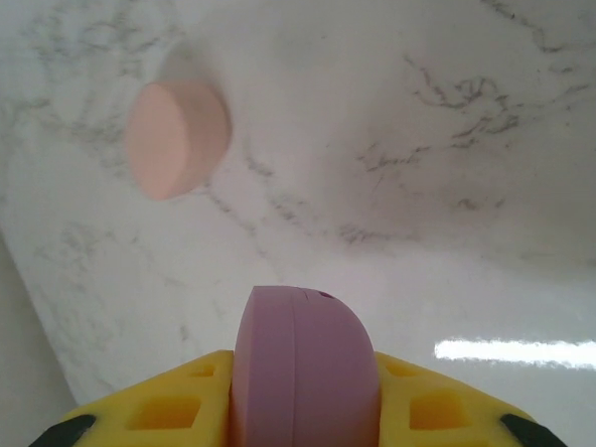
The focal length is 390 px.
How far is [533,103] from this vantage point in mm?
92

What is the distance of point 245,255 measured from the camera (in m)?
0.188

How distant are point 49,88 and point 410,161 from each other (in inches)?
11.11

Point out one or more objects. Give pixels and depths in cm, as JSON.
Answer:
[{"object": "purple charging case", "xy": [302, 364], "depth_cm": 6.5}]

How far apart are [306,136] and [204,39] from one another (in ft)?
0.206

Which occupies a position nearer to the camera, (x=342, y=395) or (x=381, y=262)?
(x=342, y=395)

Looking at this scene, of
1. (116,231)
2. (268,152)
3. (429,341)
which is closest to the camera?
(429,341)

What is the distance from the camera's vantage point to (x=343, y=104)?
0.412ft

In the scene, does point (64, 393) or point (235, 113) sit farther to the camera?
point (64, 393)

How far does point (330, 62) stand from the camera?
12.4 centimetres

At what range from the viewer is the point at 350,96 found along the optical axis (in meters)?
0.123

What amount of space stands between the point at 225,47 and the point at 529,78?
109mm

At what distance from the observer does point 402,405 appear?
67 mm

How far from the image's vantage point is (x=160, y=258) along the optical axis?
250 millimetres

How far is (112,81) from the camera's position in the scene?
219 millimetres

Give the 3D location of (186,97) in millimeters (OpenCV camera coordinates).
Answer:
(-42, -47, 147)

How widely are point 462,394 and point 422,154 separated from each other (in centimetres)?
6.7

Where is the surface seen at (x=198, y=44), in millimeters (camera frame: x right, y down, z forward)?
(-41, -74, 162)
